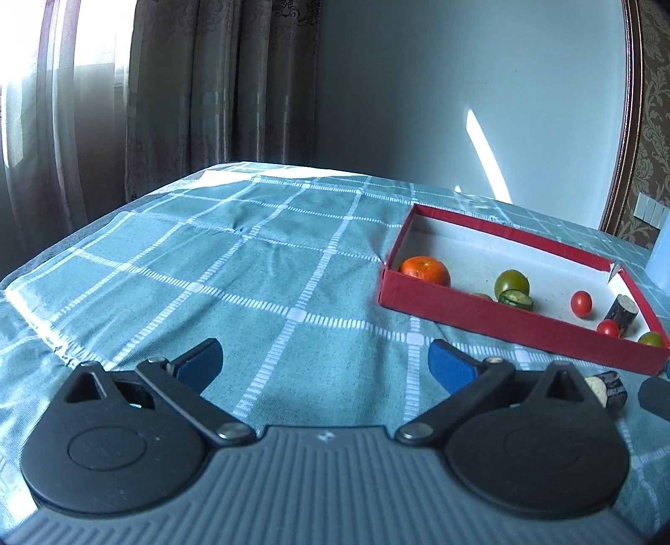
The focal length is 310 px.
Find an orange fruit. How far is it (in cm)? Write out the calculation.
Position in the image: (424, 267)
Edges: (403, 261), (450, 276)
Apparent size = √((450 - 403)² + (276 - 261)²) = 49 px
True size ≈ 4.0 cm
Distance = focal length · true size / apparent size = 310 · 4.0 / 49 = 25.3 cm
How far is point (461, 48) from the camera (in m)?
0.84
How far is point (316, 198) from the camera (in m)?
0.45
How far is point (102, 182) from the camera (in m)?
0.61
